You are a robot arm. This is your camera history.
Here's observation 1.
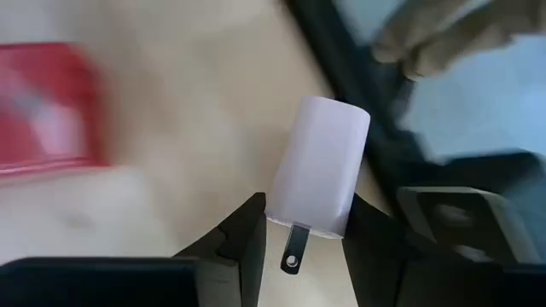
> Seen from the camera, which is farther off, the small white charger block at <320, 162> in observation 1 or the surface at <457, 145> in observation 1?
the surface at <457, 145> in observation 1
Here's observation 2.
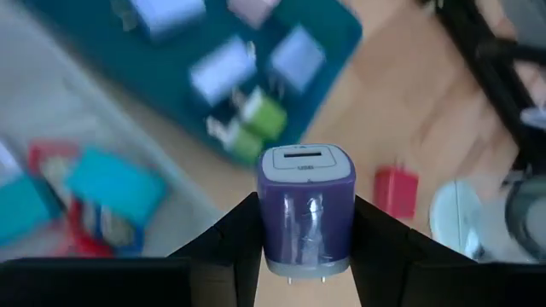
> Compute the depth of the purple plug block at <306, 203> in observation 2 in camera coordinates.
~3.1 inches
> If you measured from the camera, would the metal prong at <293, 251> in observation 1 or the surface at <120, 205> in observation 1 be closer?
the metal prong at <293, 251> in observation 1
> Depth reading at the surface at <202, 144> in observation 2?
~10.3 inches
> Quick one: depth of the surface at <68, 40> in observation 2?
~8.8 inches
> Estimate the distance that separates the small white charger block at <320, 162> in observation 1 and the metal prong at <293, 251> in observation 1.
~1.2 inches
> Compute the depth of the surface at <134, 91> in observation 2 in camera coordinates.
~9.5 inches
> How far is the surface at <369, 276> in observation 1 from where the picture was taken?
~3.0 inches
